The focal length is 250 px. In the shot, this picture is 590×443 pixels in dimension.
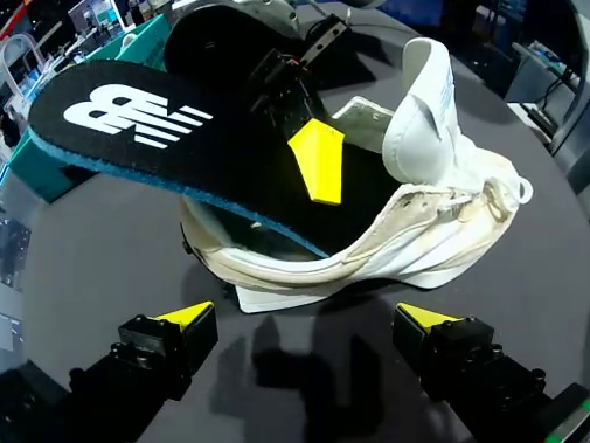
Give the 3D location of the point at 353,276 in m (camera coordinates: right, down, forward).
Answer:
(0.033, 0.032, 0.138)

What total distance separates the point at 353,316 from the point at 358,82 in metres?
0.32

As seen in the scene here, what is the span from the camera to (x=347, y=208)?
13.2 cm

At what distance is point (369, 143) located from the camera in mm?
146

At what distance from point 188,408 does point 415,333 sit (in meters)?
0.20

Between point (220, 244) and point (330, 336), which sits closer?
point (220, 244)

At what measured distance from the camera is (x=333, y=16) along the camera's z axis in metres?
0.12

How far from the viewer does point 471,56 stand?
166.8 centimetres

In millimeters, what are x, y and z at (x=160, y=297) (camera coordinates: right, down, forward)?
(-133, 74, 209)

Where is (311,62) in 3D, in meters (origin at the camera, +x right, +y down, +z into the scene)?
(0.008, -0.103, 0.137)

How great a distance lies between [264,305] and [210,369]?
3.08 inches

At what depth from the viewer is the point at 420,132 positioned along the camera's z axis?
90 millimetres

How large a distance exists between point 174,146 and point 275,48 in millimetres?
110

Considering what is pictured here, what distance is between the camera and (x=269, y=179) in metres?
0.10

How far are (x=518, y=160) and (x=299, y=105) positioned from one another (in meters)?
0.32

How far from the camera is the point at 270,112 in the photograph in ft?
0.48

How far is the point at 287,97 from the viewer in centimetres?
13.4

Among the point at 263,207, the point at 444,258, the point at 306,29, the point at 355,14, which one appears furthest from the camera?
the point at 355,14

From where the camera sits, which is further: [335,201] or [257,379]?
[257,379]

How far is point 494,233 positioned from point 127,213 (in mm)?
388

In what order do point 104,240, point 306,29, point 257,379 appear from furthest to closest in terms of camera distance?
1. point 306,29
2. point 104,240
3. point 257,379

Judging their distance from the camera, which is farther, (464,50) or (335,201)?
(464,50)

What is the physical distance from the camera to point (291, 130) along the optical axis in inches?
4.84
